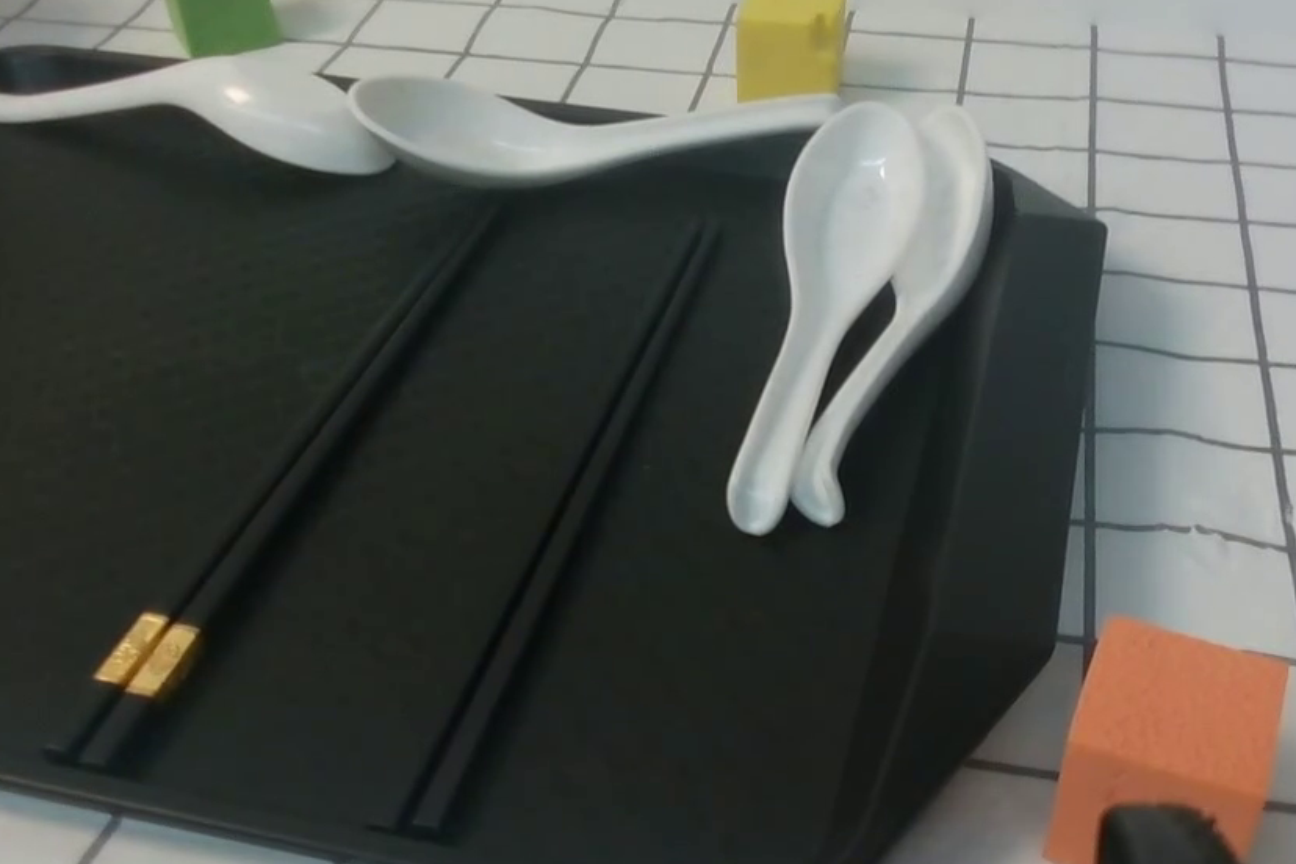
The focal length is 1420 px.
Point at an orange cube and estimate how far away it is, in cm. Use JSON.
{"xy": [1174, 733], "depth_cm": 22.7}
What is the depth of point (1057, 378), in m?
0.316
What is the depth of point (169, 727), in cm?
30.3
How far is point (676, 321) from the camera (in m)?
0.400
